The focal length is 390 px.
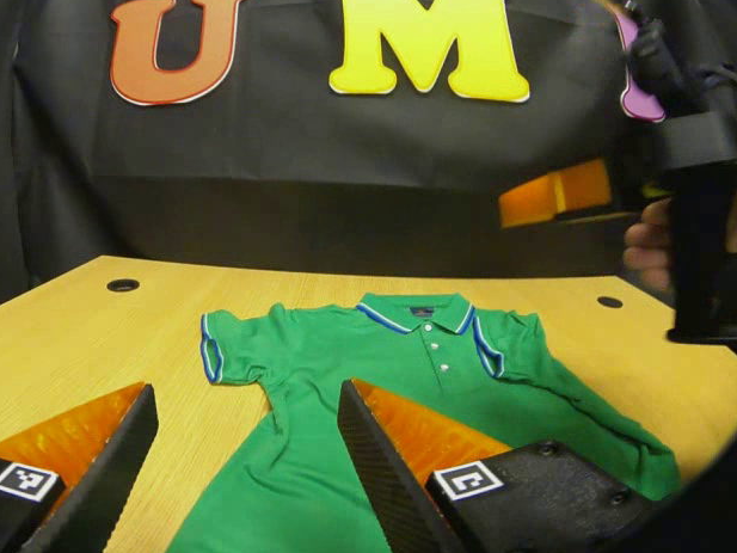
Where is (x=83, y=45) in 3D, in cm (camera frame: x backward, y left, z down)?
(-45.0, 51.8, -50.8)

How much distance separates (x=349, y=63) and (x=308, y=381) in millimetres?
535

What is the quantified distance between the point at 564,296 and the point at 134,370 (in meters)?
0.626

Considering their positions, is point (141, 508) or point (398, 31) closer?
point (141, 508)

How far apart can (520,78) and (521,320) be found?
1.413ft

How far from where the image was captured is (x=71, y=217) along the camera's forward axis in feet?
1.899

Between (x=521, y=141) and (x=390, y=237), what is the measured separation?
292 mm

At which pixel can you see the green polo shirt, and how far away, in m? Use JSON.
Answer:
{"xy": [321, 462], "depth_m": 0.251}

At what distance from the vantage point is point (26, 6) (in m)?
0.355

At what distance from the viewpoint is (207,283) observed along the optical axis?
549mm

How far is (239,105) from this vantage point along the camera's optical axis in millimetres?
550

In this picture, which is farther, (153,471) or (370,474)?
(153,471)

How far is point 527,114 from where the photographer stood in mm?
549

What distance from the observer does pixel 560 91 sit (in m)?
0.528

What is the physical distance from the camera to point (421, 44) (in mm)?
518

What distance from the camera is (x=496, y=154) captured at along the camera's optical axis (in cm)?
57.8

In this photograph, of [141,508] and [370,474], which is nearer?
[370,474]

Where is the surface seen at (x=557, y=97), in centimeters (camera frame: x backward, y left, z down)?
(-53.3, -35.1, -31.8)
